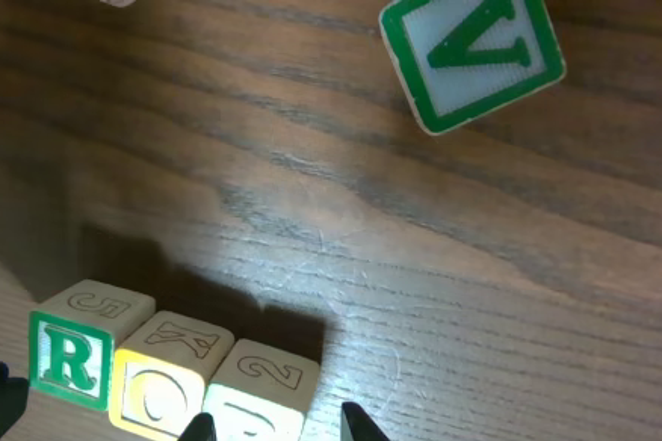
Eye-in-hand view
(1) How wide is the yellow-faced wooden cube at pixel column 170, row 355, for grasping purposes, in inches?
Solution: 1.2 in
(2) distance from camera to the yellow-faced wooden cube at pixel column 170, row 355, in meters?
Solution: 0.148 m
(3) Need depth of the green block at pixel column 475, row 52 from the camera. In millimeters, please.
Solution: 102 mm
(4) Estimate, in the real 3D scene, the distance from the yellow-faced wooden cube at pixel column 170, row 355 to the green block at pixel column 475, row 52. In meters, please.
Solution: 0.112 m
